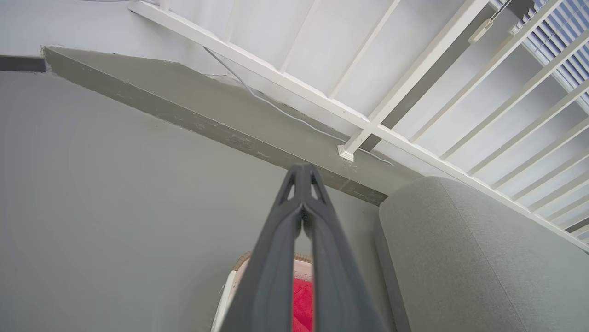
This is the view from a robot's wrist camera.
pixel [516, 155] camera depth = 989 mm
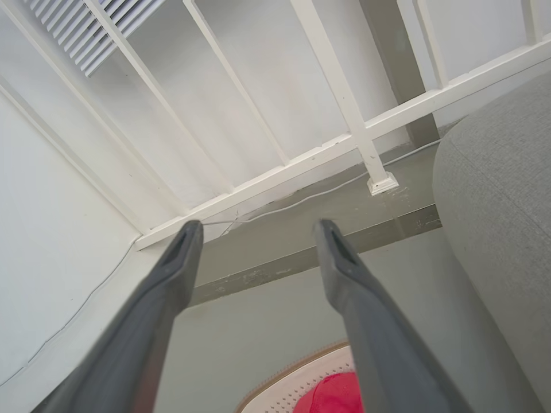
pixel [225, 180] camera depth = 828 mm
